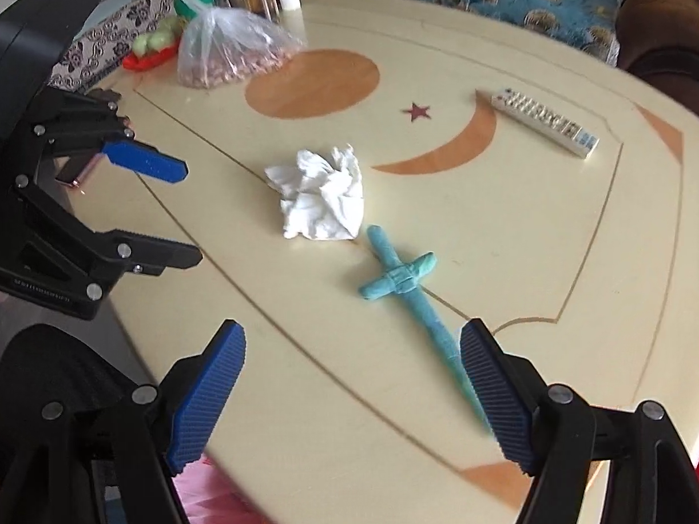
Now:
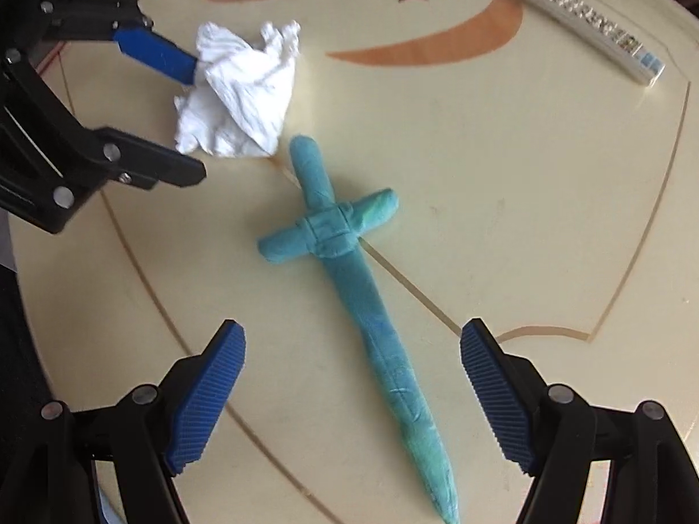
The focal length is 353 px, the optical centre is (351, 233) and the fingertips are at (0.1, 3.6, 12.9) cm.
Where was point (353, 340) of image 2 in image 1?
[421, 336]
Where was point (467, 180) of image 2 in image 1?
[471, 242]
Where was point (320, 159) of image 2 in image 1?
[387, 238]
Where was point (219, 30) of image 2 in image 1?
[313, 155]
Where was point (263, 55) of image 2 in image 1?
[341, 173]
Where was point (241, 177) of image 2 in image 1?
[334, 252]
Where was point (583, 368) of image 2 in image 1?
[554, 339]
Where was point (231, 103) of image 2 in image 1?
[335, 207]
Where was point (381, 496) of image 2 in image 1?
[453, 428]
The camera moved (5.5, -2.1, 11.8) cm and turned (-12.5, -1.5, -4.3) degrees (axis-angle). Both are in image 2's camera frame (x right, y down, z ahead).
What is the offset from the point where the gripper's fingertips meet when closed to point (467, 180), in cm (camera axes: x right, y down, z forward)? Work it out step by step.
In image 1: (471, 242)
Lens distortion: too large to triangulate
Depth by eye ≈ 17.2 cm
Right of the camera ≈ 5.9 cm
Down from the camera ≈ -2.7 cm
From the fingertips = (right, down, depth) - fingertips = (5.9, -2.7, 17.2) - (0.1, 3.6, 12.9) = (5.8, -6.3, 4.3) cm
If I closed now, would that point be between the fingertips? no
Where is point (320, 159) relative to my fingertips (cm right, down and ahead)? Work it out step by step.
In image 1: (387, 238)
Lens distortion: small
With the camera's turn undone = (387, 238) rotated by (12.5, 1.5, 4.3) degrees = (400, 163)
Shift in x = 400 - 320 = 80 px
Pixels from centre = 400 - 351 = 49 px
Depth = (focal length × move right - pixels from centre × move ahead) / shift = (353 × 5.5 - 49 × 11.8) / 80 = (1941.5 - 578.2) / 80 = 1363.3 / 80 = 17.0 cm
Right of the camera = (x - centre x) × depth / focal length = (320 - 351) × 17.0 / 353 = -1.5 cm
Down from the camera = (y - centre y) × depth / focal length = (159 - 233) × 17.0 / 353 = -3.6 cm
From the fingertips = (right, down, depth) - fingertips = (-1.5, -3.6, 17.0) - (0.1, 3.6, 12.9) = (-1.6, -7.2, 4.1) cm
If I closed now, would that point be between the fingertips? no
